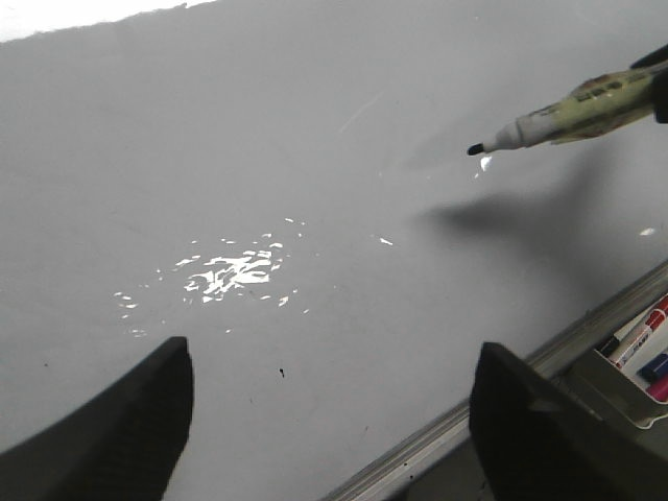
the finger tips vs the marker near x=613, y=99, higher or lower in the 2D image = lower
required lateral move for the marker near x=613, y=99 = right
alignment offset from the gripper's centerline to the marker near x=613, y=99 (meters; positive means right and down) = [0.12, -0.05]
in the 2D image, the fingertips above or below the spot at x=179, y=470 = above
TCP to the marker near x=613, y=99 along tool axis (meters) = 0.13
